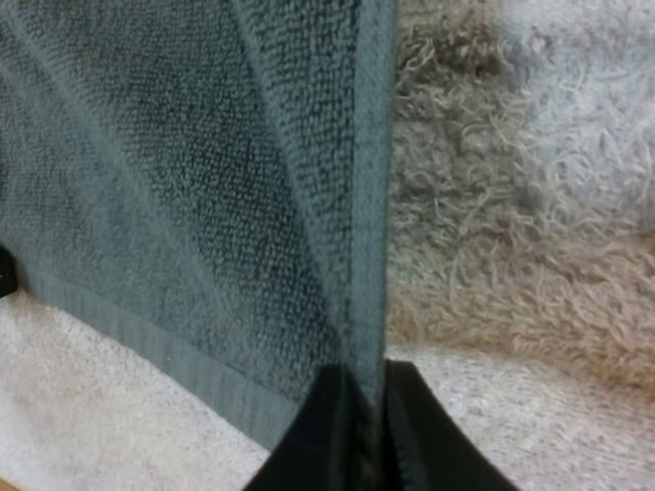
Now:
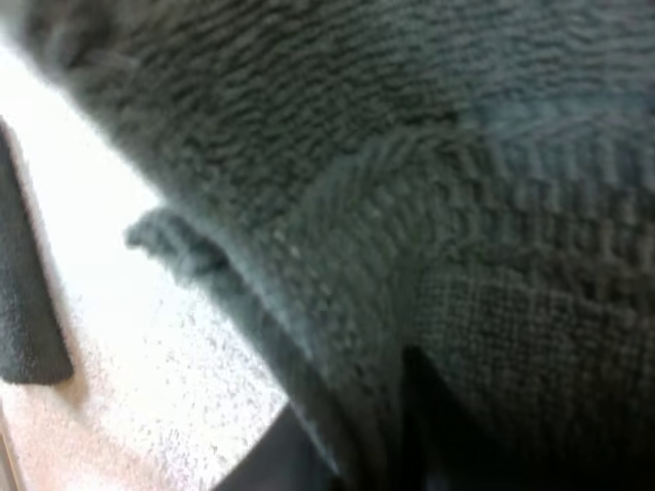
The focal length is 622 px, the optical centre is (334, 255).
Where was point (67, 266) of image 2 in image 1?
out of view
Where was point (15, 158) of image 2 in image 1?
out of view
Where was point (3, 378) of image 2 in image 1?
out of view
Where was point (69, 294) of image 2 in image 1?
out of view
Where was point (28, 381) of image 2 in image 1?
out of view
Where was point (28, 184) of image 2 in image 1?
out of view
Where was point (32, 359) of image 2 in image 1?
out of view
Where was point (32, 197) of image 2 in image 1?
out of view
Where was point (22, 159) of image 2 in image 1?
out of view
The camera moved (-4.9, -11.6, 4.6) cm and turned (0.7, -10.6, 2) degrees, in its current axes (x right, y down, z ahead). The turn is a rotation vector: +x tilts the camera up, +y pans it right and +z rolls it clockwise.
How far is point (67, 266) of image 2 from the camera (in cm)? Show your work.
Same point in image 1: out of view, so can't triangulate
Depth by eye ≈ 30.3 cm
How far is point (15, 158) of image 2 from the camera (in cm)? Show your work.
Same point in image 1: out of view, so can't triangulate
Depth by eye ≈ 31.2 cm
